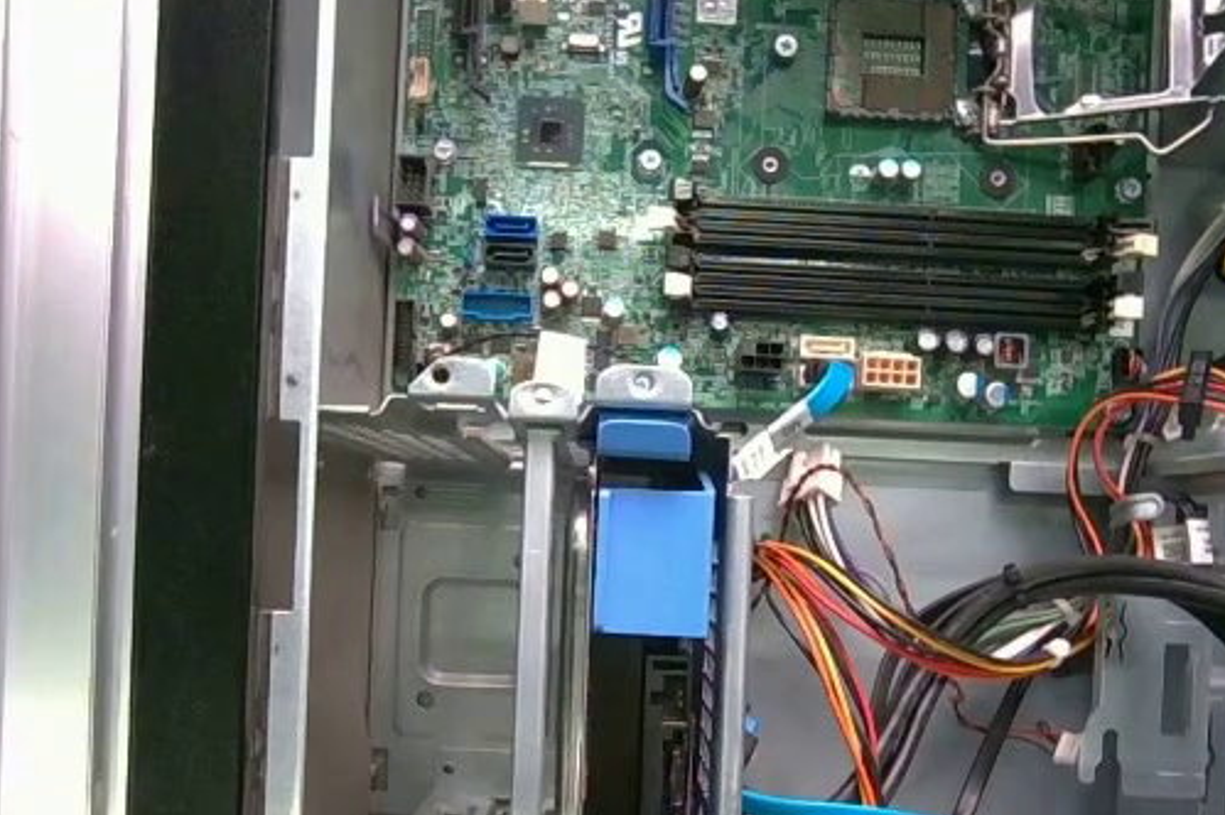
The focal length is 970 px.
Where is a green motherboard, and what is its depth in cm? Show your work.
Pixel: (718, 104)
Opposite edges: (402, 161), (1148, 182)
Apparent span = √((1148 − 402)² + (182 − 161)²) = 746 px
Real span ≈ 24.8 cm
Depth = focal length × real span / apparent span = 970 × 24.8 / 746 = 32.2 cm
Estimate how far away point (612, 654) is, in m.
0.18
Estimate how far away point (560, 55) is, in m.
0.32
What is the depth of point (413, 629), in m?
0.33
